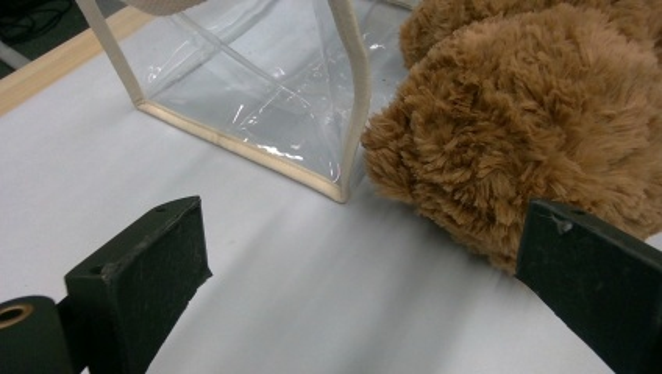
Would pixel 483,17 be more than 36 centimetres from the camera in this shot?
No
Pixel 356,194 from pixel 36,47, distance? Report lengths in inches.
About 81.4 inches
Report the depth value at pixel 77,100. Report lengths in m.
About 0.307 metres
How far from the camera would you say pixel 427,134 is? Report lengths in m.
About 0.156 metres
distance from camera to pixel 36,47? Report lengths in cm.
About 159.4 centimetres
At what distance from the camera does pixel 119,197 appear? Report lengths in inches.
About 9.7 inches
